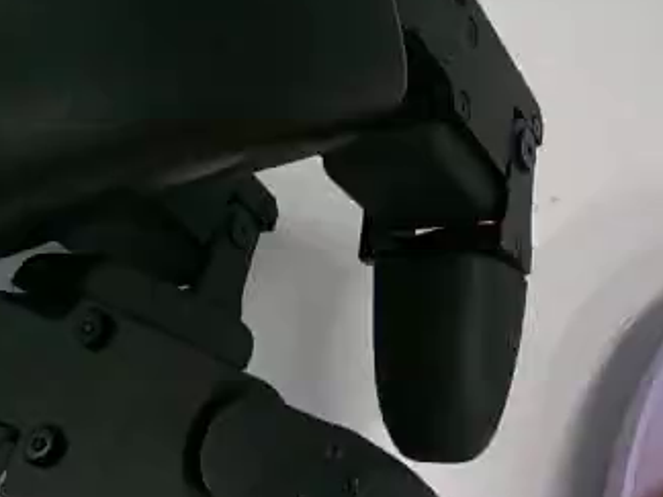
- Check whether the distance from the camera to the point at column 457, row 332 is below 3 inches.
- no
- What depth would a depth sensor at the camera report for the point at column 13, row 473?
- 3.2 inches
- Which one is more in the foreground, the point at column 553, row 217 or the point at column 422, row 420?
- the point at column 422, row 420
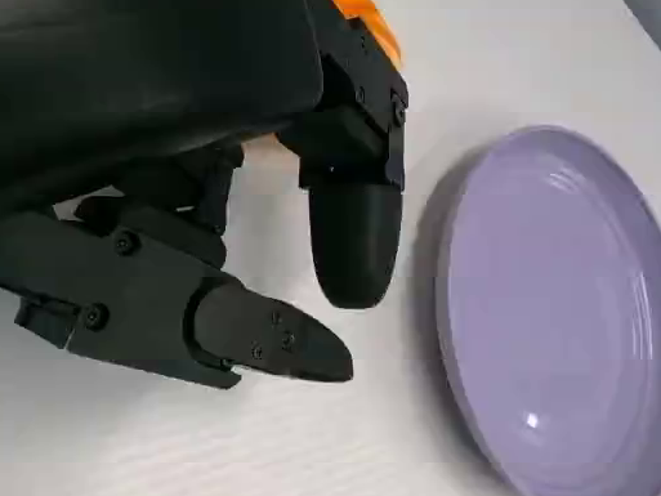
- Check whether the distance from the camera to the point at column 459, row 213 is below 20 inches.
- yes
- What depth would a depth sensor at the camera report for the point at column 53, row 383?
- 6.1 inches
